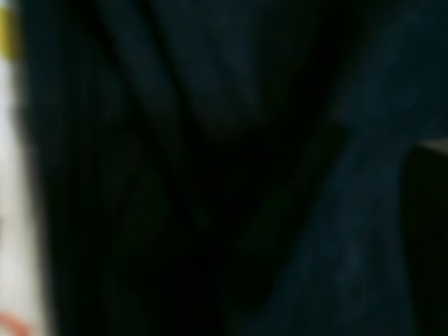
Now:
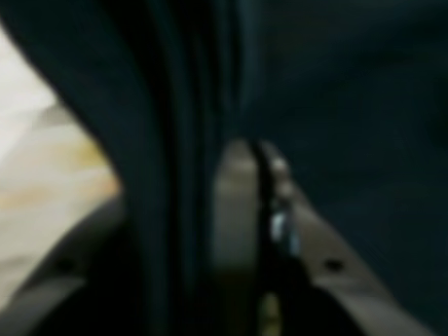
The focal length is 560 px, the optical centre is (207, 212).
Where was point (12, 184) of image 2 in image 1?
out of view
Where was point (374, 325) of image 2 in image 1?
on the gripper
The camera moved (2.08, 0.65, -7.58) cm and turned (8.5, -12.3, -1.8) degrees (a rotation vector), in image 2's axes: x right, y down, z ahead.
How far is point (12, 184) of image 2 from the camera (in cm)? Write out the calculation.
In image 1: out of view, so can't triangulate
Depth ≈ 20.3 cm
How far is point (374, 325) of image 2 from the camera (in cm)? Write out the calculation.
In image 1: it moves with the camera, so can't triangulate
Depth ≈ 7.4 cm
